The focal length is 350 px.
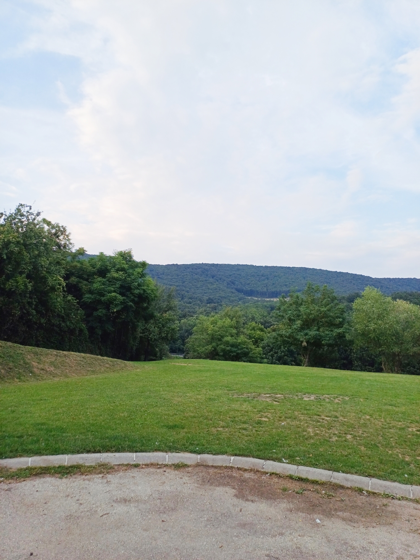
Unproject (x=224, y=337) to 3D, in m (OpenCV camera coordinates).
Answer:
(2.03, 8.29, 50.59)

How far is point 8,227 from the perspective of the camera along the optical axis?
21219mm

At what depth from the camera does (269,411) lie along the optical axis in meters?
9.77

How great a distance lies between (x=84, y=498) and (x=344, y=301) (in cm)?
8062

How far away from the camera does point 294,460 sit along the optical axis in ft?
20.3

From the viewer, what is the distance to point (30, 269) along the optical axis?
2186 cm

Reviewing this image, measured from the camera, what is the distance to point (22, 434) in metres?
7.03

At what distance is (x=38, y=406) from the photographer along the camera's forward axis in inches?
380

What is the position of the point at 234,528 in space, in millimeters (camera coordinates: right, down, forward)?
(297, 2953, 4180)

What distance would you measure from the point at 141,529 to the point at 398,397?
39.5ft

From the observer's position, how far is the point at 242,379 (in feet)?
56.8

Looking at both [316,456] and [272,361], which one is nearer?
[316,456]

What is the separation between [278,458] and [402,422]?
4.63 metres

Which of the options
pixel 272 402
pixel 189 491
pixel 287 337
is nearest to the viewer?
pixel 189 491

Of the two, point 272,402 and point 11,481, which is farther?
point 272,402

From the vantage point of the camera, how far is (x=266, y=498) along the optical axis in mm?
4965

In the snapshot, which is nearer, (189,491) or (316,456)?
(189,491)

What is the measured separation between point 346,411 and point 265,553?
733 cm

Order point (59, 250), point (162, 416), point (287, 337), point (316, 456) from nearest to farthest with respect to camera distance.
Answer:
point (316, 456) < point (162, 416) < point (59, 250) < point (287, 337)

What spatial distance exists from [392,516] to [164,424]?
16.0 feet

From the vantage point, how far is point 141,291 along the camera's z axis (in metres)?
31.0

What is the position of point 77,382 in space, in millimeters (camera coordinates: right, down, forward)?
(-5801, 4482, 15430)

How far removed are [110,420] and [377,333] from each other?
3332cm
